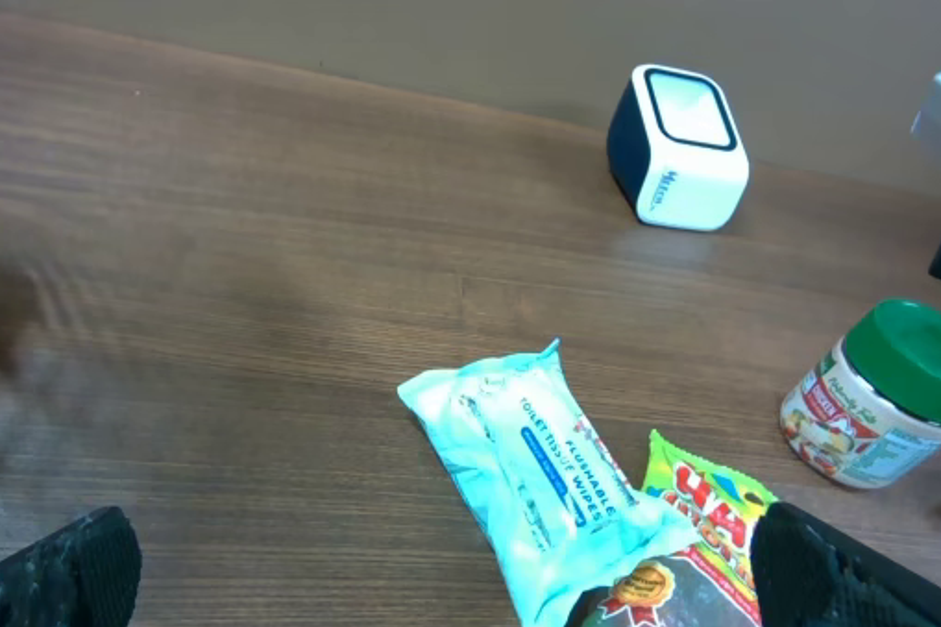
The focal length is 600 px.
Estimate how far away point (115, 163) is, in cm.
39.6
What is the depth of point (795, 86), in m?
0.591
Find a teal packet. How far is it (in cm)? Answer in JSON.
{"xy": [572, 526], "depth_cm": 22.0}
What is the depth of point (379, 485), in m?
0.264
